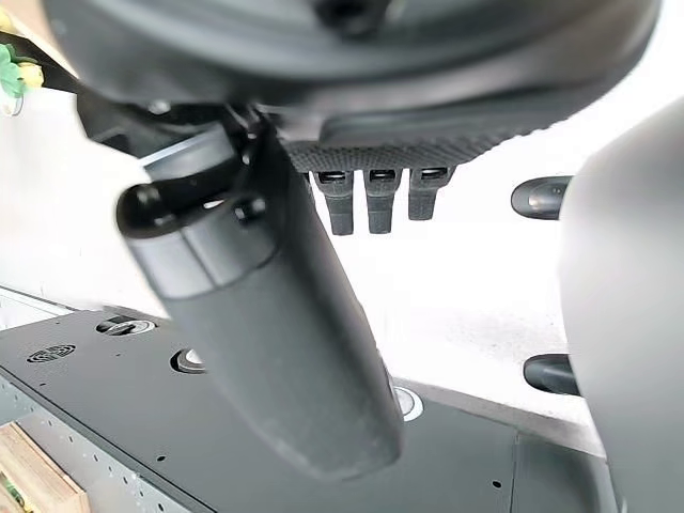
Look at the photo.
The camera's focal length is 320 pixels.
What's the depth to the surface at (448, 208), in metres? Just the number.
0.568

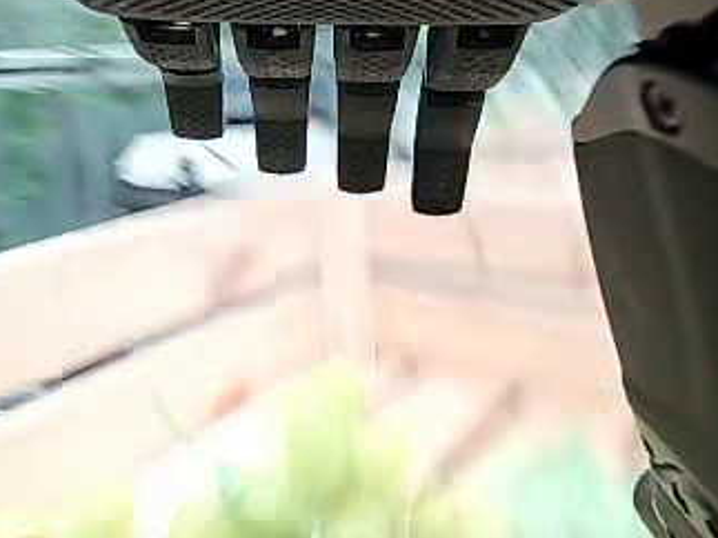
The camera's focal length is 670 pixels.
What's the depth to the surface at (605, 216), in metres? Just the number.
0.076

